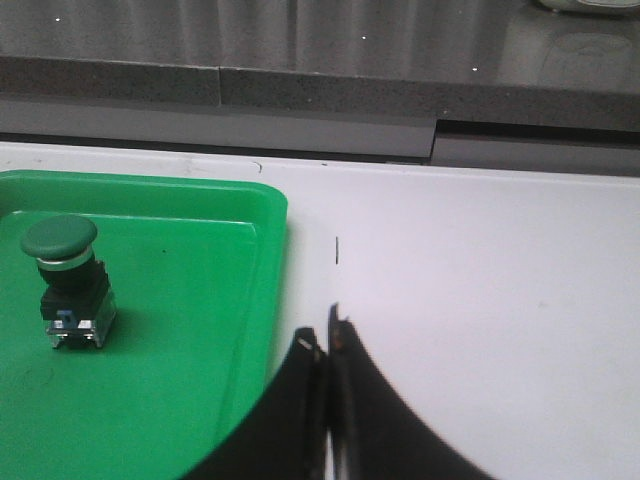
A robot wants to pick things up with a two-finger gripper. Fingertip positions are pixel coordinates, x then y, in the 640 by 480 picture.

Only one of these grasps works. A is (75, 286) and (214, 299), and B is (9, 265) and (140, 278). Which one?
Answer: B

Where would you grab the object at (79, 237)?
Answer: [[17, 276], [123, 277]]

